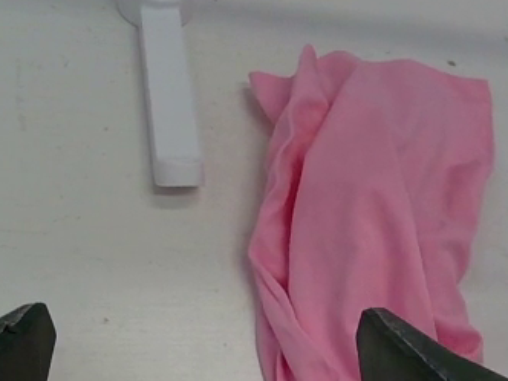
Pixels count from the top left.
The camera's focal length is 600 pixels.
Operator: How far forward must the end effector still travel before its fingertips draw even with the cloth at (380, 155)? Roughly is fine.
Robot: Approximately 19 cm.
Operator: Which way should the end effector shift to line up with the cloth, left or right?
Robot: Easy: right.
